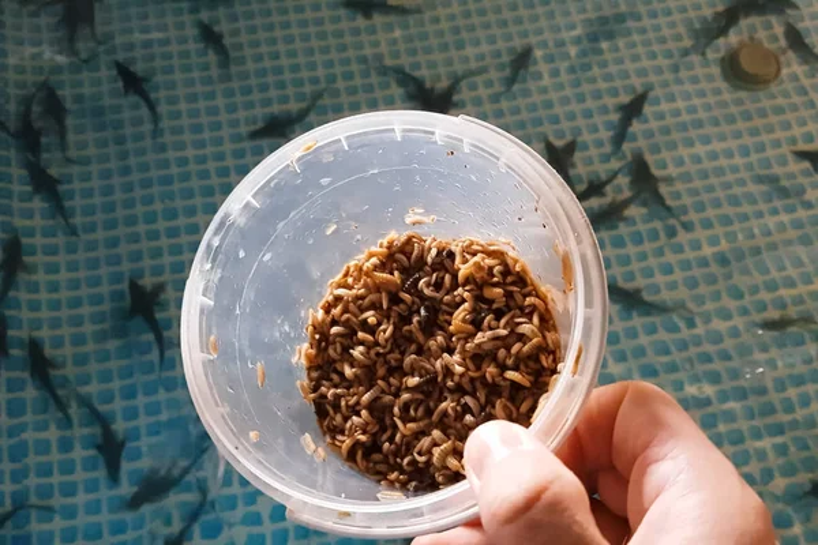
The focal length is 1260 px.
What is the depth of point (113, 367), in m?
0.33
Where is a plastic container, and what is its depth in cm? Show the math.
Position in the image: (312, 251)
Opposite edges: (214, 439), (521, 145)
Size in pixels = √((521 - 214)² + (439 - 145)²) = 425 px
Real size ≈ 9.6 cm
Distance from the camera = focal length × real size / size in pixels = 1260 × 9.6 / 425 = 28.5 cm
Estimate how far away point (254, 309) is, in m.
0.29
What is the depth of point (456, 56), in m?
0.37
